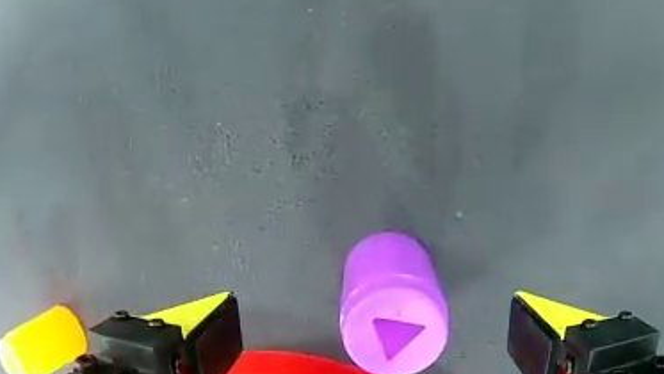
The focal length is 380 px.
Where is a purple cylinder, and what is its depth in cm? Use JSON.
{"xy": [396, 312], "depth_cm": 9.4}
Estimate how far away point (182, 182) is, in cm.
14.4
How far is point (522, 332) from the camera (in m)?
0.093
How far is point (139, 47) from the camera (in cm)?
14.2
